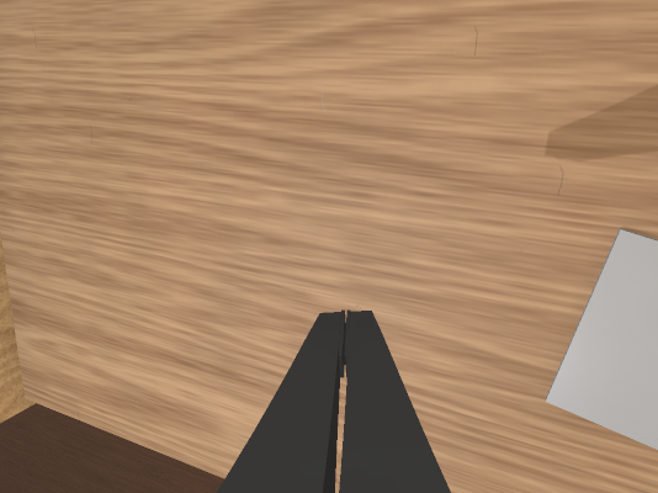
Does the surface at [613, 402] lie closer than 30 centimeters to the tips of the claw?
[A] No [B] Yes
B
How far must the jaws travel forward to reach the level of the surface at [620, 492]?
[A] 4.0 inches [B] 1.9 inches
B
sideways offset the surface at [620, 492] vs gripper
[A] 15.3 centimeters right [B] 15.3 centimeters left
A
